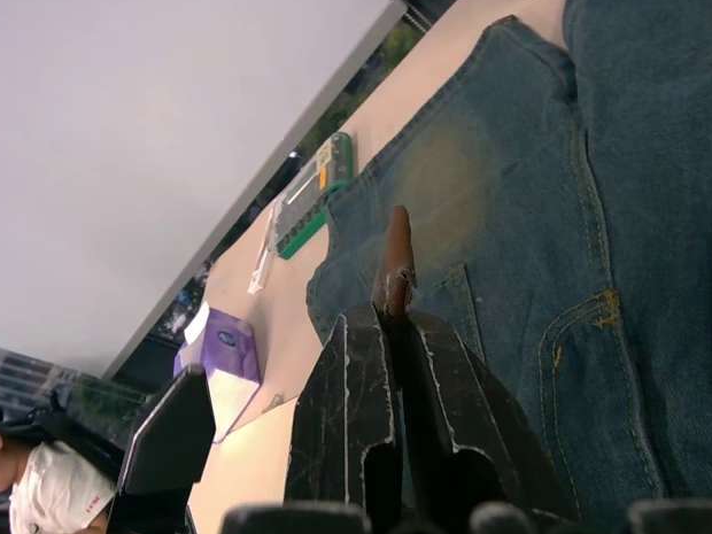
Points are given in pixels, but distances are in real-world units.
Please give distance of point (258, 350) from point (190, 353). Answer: Approx. 7.8 cm
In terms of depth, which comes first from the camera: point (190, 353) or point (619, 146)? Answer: Point (619, 146)
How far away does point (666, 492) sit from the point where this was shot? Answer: Approx. 16.6 cm
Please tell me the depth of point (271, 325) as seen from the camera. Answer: Approx. 54.1 cm
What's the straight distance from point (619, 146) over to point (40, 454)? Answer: Approx. 128.9 cm
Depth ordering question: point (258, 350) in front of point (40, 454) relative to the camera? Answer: Yes
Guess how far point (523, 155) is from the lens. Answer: Approx. 29.0 cm
